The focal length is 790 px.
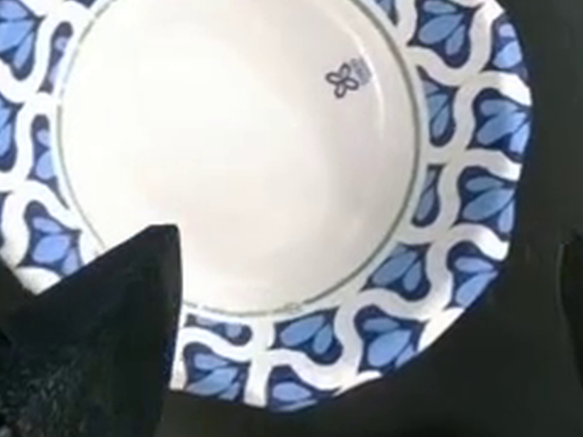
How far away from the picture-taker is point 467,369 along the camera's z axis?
12.54 inches

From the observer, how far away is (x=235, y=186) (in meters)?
0.287

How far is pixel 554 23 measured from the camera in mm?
322

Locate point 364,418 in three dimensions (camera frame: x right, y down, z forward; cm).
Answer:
(2.8, 7.5, 30.9)

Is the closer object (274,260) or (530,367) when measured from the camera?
(274,260)

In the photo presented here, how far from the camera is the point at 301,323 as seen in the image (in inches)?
10.79

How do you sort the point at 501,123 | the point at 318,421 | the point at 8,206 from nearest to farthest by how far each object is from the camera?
the point at 8,206 < the point at 501,123 < the point at 318,421

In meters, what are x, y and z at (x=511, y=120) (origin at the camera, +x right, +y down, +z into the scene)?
(0.075, -0.034, 0.267)

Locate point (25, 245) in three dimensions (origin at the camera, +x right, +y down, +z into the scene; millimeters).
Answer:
(-76, 7, 232)

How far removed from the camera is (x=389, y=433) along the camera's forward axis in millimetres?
311

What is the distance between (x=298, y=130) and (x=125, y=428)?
8.47 inches

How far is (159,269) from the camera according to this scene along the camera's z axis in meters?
0.095

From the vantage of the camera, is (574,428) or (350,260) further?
(574,428)

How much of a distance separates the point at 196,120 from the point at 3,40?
0.248 ft

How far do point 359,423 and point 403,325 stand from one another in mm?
62

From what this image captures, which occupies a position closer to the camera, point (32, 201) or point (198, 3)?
point (32, 201)

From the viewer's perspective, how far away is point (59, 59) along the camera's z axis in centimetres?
26.0

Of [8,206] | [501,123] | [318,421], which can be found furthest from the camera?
[318,421]

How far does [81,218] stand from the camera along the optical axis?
0.867 feet

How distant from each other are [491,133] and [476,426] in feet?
0.397

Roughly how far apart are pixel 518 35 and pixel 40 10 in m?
0.188

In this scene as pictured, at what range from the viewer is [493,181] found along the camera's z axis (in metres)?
0.269

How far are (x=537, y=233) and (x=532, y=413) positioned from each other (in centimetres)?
7.3
